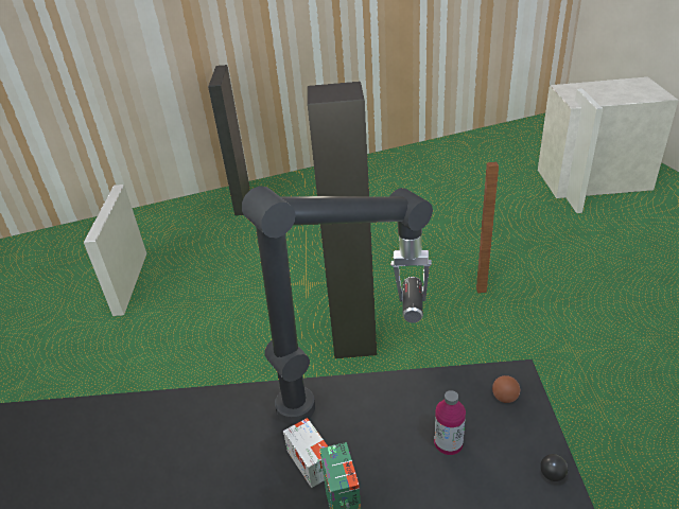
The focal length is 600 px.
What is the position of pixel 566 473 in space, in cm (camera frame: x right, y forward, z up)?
(48.9, 128.6, -47.3)

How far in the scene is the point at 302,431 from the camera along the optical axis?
4.504 ft

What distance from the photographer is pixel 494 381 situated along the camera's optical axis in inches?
58.70

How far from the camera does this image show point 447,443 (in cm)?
136.1

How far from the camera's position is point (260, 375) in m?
2.867

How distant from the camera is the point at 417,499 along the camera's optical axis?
1299 mm

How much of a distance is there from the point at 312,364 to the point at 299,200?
1818 mm

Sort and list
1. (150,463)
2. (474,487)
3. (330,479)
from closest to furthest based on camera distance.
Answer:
(330,479) < (474,487) < (150,463)

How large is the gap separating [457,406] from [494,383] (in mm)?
207

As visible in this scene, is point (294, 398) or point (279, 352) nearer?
point (279, 352)

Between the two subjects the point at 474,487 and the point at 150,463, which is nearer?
the point at 474,487

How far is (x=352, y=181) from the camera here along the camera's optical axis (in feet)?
7.682

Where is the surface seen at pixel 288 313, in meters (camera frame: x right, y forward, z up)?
(-0.113, 1.305, -0.129)

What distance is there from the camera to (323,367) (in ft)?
9.456

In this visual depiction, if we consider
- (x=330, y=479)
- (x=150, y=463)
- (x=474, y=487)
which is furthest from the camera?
(x=150, y=463)

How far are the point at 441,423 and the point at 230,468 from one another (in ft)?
1.651

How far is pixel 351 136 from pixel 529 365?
1.080 meters

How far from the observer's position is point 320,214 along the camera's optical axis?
48.39 inches

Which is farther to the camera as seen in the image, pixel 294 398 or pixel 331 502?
pixel 294 398

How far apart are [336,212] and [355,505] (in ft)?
1.949

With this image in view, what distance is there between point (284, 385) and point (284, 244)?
400mm

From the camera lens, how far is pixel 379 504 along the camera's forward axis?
1.298m

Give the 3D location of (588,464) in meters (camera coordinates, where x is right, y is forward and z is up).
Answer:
(0.985, 2.362, -0.834)
